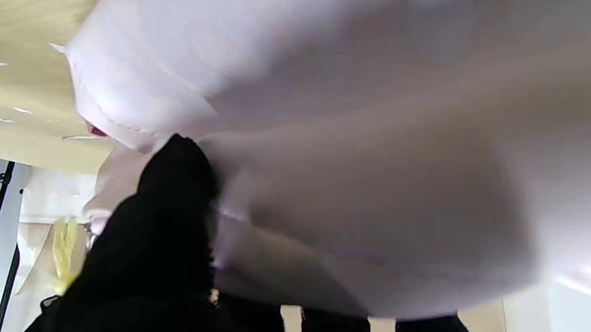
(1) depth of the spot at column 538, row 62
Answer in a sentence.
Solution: The spot at column 538, row 62 sits 94 millimeters from the camera.
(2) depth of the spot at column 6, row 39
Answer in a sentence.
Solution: The spot at column 6, row 39 sits 161 millimeters from the camera.
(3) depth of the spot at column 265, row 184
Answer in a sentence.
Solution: The spot at column 265, row 184 sits 102 millimeters from the camera.
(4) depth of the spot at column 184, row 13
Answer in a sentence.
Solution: The spot at column 184, row 13 sits 105 millimeters from the camera.
